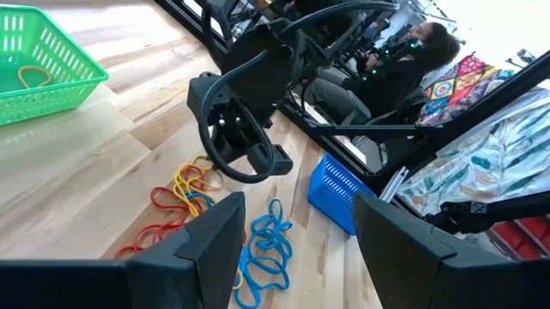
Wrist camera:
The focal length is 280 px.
<question>If this photo were cut into a left photo and a right photo, which one, right or left, would the green basket located at 37,45 mostly fit into?
[A] left [B] right</question>
<answer>A</answer>
<question>If I pad the canvas so the green basket located at 37,45 ends up centred, which side needs no padding, right or left?
[A] right [B] left</question>
<answer>A</answer>
